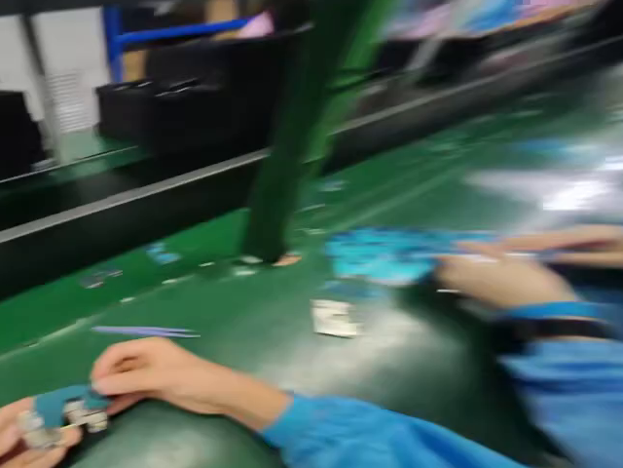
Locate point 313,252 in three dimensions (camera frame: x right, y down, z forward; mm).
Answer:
(8, 37, 597)

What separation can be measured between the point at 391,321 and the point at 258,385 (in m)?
0.24

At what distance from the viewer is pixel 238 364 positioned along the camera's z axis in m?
0.36

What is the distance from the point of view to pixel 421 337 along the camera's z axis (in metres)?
0.49

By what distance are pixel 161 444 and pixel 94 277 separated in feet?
0.94

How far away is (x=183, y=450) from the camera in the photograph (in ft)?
0.84

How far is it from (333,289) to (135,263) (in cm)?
28.0

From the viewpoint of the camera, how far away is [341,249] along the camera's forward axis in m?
0.62

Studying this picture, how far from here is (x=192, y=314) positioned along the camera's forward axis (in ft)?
1.32

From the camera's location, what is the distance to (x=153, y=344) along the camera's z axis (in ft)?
0.87

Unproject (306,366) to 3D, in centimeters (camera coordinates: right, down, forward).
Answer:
(0.5, 19.3, 39.6)

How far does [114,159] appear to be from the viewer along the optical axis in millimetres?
955

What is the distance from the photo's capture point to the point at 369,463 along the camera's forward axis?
26.7 centimetres

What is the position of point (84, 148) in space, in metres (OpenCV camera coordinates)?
(-0.710, -0.452, 0.984)

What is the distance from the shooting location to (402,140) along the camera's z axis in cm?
194.6
